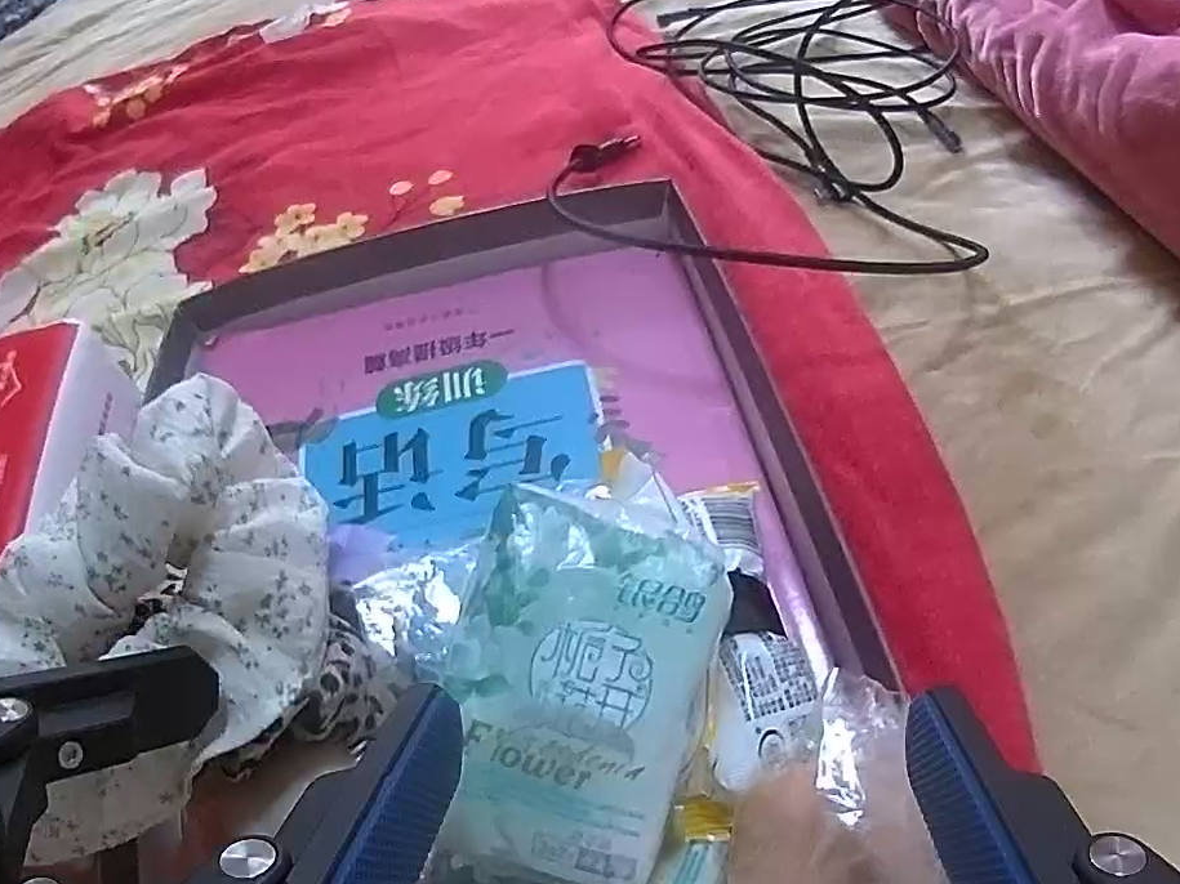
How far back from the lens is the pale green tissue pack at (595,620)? Roughly 15.9 cm.
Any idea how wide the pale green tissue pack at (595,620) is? Looks like 5.3 cm.
